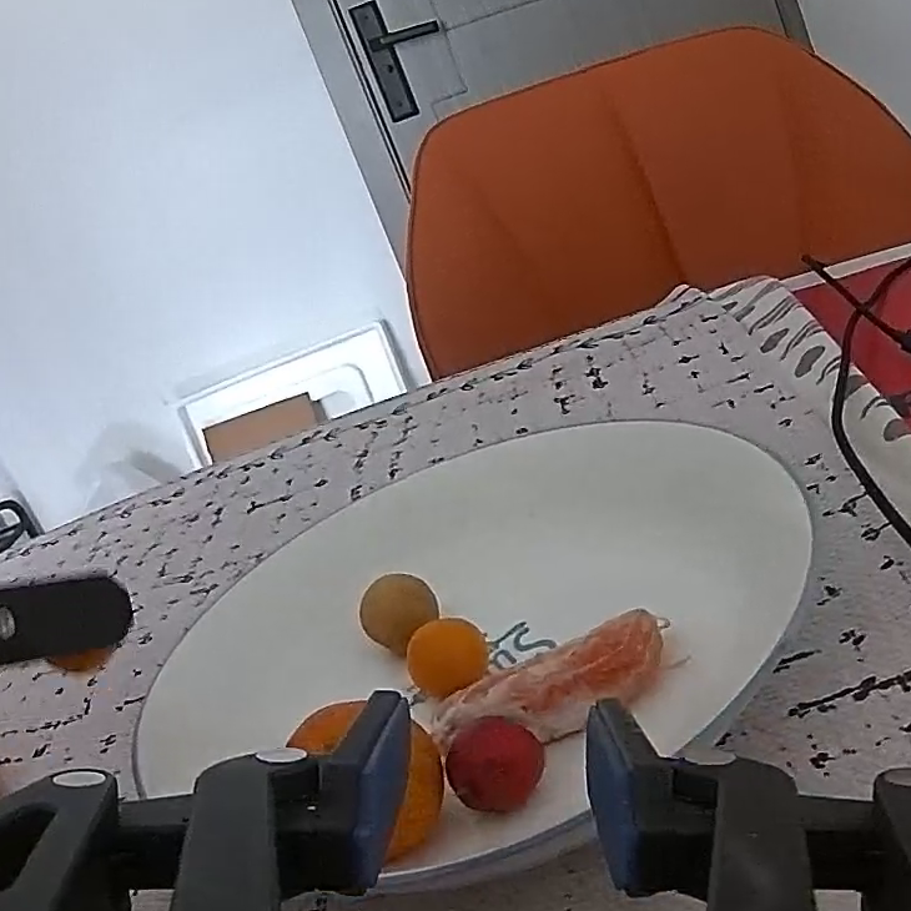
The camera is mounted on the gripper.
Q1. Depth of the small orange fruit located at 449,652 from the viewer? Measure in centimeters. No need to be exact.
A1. Somewhere near 27 centimeters.

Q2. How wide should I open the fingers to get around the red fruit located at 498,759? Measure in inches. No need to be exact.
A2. roughly 1 inch

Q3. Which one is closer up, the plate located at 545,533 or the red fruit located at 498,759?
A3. Looks like the red fruit.

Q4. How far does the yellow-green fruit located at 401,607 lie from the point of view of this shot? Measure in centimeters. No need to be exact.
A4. I'd estimate 30 centimeters.

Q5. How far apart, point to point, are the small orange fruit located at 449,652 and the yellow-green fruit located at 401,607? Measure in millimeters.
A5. ~38 millimeters

